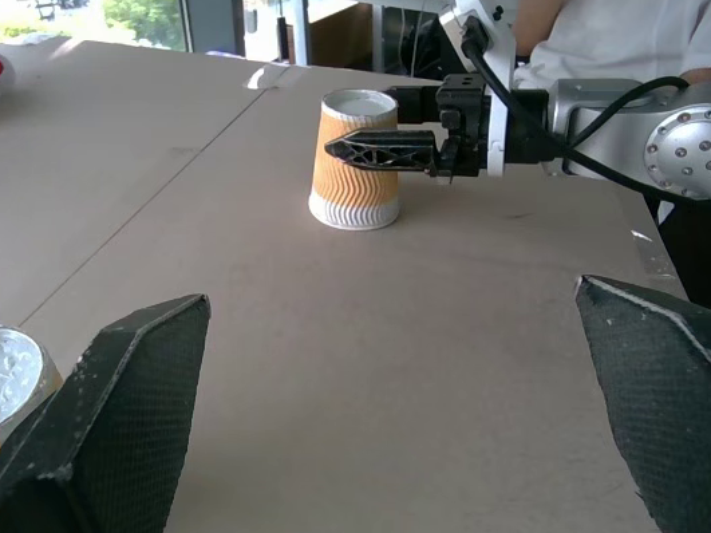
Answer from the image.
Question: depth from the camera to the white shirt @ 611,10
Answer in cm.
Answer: around 89.7cm

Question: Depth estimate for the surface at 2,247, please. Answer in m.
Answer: around 0.363m

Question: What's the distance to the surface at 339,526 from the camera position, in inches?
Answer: around 8.6in

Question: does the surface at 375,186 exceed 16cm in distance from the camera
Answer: yep

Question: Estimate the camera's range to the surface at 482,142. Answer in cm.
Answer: around 33.6cm

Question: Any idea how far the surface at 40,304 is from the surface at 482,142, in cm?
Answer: around 29.2cm

